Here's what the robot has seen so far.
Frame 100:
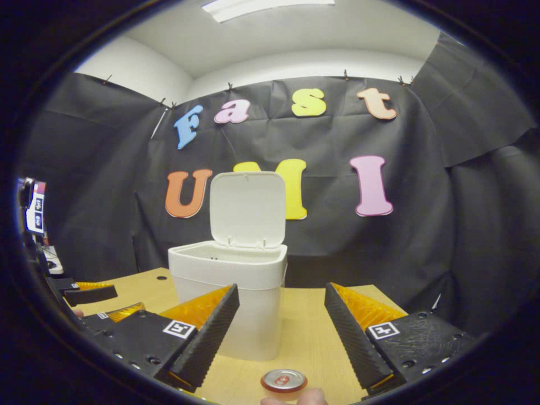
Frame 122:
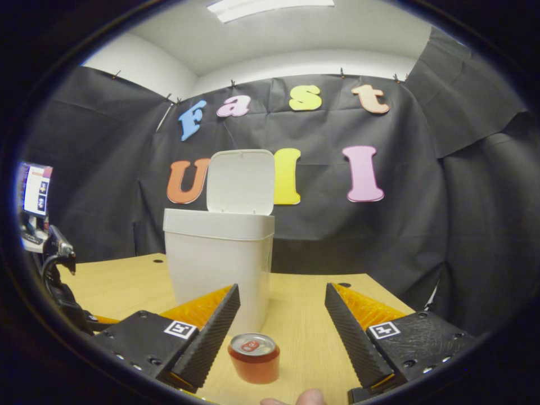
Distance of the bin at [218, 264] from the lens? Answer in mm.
273
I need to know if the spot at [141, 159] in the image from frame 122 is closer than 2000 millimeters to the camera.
yes
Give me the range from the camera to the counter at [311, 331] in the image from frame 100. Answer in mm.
375
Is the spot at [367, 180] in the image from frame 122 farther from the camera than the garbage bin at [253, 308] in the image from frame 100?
yes
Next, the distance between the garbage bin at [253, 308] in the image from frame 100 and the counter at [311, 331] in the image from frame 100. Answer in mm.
306
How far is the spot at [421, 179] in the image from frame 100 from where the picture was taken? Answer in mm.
608
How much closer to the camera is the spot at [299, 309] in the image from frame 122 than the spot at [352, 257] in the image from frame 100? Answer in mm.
263
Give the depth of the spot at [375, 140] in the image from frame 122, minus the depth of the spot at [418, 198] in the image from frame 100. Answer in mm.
113
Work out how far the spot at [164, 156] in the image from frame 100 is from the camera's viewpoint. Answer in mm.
1053
